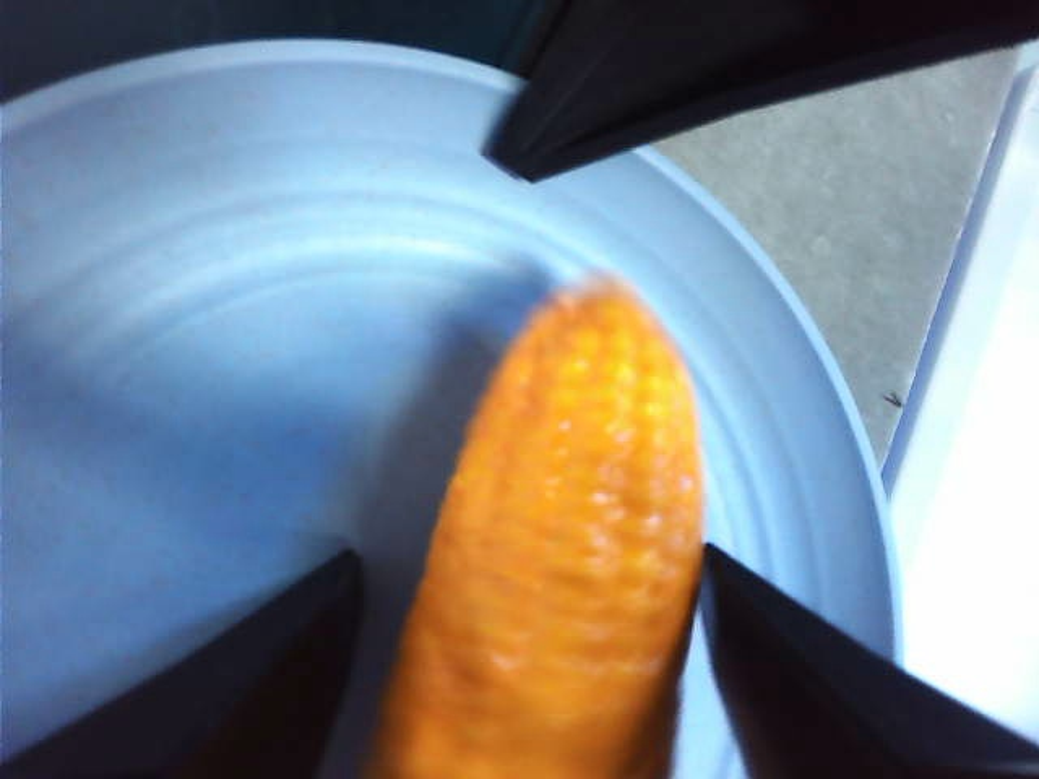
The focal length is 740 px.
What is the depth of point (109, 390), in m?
0.12
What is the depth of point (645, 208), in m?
0.16
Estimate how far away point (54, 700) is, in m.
0.12
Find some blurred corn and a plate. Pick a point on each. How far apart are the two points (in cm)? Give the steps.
Blurred corn: at (560, 537), depth ≈ 10.7 cm
Plate: at (197, 325), depth ≈ 12.6 cm
Gap across the image ≈ 6.9 cm
Depth gap = 12.6 - 10.7 = 1.9 cm
Distance = sqrt(gap across the image^2 + depth gap^2) = sqrt(6.9^2 + 1.9^2) = 7.2 cm
